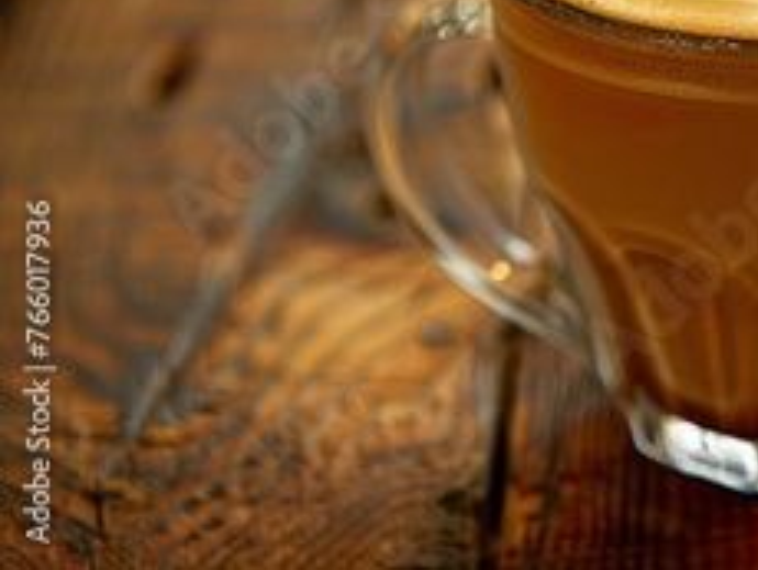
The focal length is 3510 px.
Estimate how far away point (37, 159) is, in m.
0.63
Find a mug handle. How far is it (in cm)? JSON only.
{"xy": [456, 192], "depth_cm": 61.0}
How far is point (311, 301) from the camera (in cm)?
58.1
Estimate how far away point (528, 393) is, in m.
0.55
